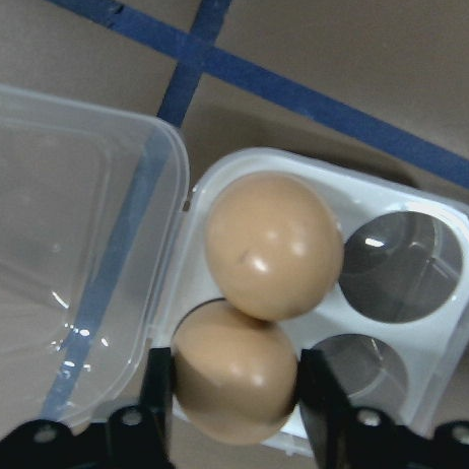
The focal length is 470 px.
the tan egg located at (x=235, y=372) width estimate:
4.1 centimeters
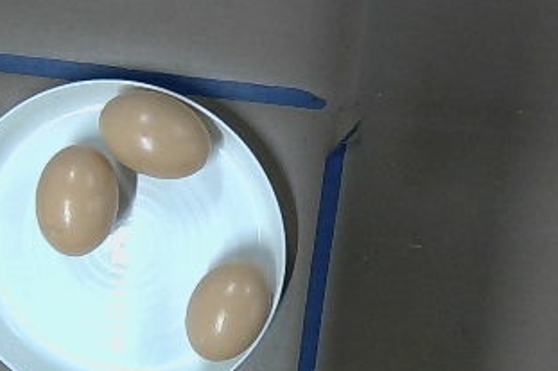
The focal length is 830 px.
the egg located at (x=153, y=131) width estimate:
6.0 centimeters
